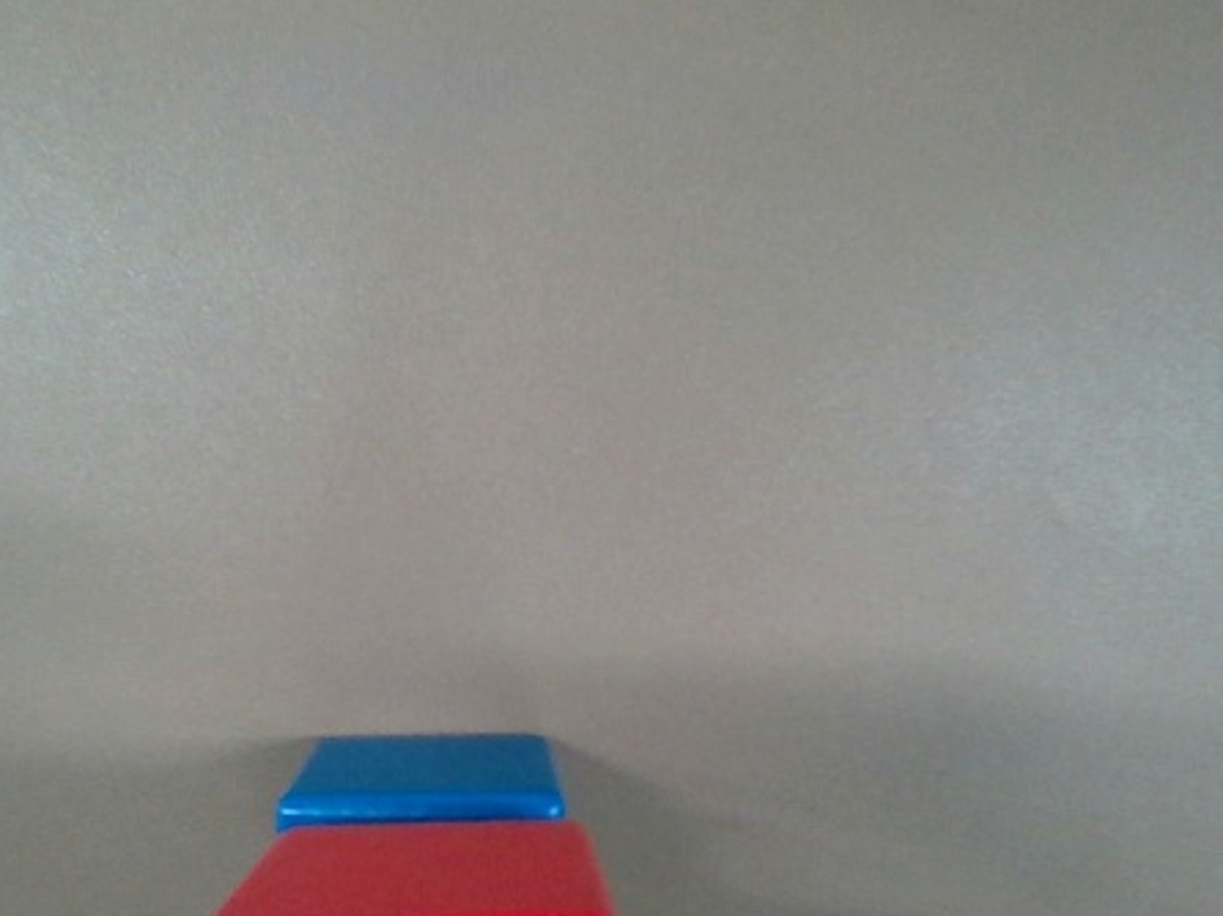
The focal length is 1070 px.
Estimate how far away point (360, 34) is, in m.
0.21
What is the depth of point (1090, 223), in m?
0.22
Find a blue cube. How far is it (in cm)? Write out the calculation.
Location: (478, 774)
Edges: (292, 784), (555, 773)
Span in the image = √((555 - 292)² + (784 - 773)²) = 263 px
Physical span ≈ 4.7 cm
Depth = focal length × physical span / span in the image = 1070 × 4.7 / 263 = 19.1 cm
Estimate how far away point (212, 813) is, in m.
0.23
